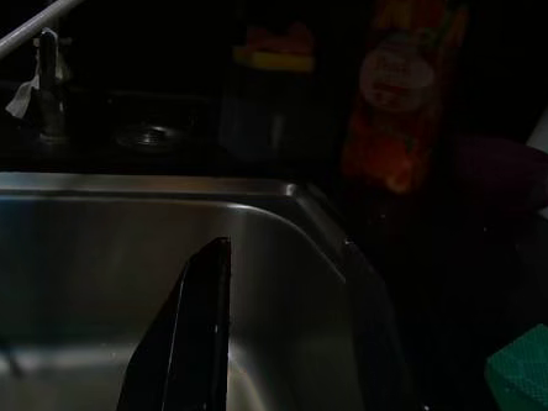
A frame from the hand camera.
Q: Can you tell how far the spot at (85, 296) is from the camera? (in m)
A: 0.515m.
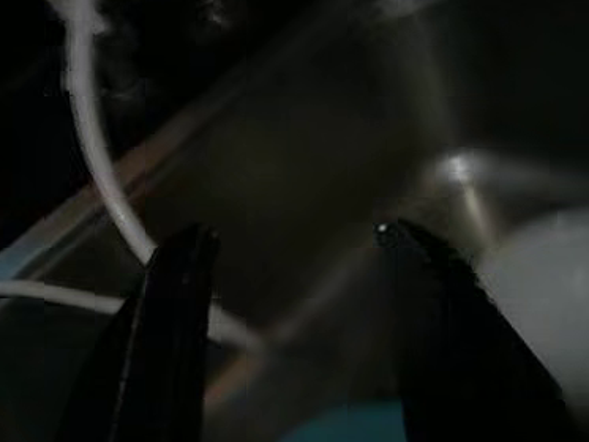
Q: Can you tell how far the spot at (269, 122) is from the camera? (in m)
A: 0.481m.
